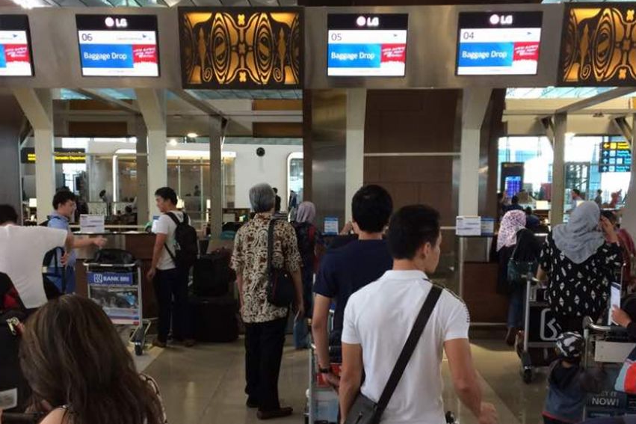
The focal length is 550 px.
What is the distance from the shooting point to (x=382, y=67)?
6.07 m

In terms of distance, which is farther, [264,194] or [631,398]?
[264,194]

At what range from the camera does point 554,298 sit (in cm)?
400

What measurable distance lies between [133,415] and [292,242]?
113 inches

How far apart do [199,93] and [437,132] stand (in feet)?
37.7

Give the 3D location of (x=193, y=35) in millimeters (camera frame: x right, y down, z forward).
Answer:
(-1367, -1937, 6035)

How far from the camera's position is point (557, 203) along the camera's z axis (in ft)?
43.2

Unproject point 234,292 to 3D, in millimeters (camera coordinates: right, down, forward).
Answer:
(-1027, 988, 6692)

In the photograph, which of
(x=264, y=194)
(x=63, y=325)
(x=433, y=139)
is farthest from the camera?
(x=433, y=139)

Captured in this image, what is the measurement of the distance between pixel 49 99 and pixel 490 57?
18.2 ft

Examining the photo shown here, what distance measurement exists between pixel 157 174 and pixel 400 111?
3726 millimetres

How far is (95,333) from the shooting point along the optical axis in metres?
1.30

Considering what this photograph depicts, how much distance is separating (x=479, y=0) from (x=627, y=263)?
407cm

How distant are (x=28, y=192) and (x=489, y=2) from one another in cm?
1811

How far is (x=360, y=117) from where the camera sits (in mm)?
6857

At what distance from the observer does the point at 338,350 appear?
9.13 feet

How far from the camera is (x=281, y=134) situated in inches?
624

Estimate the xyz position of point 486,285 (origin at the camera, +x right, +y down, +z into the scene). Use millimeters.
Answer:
(2040, 890, 6776)

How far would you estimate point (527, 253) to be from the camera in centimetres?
549

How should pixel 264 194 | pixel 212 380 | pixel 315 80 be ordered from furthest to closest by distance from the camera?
pixel 315 80 > pixel 212 380 > pixel 264 194

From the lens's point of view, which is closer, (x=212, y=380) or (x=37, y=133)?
(x=212, y=380)

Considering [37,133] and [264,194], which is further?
[37,133]

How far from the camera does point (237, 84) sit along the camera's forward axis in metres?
6.16
